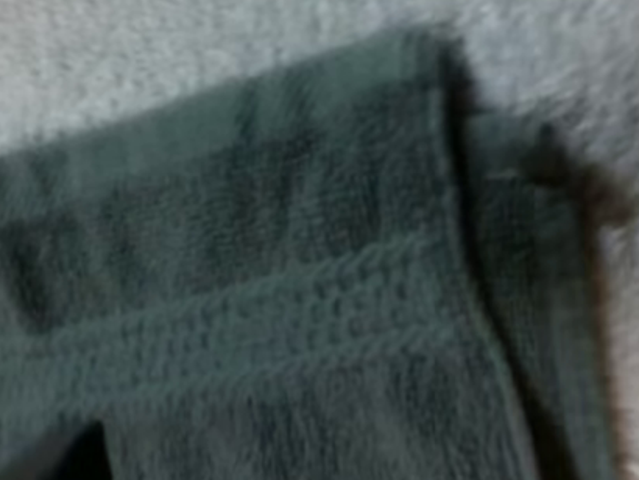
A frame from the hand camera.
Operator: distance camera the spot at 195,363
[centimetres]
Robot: 24.0 cm.
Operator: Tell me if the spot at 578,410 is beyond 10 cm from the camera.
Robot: Yes.
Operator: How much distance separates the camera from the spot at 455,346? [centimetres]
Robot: 19.3 cm.
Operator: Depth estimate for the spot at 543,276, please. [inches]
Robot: 7.2 in.
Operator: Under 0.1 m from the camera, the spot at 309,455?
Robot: No.
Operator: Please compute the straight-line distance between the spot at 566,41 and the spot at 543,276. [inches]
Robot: 1.8 in.
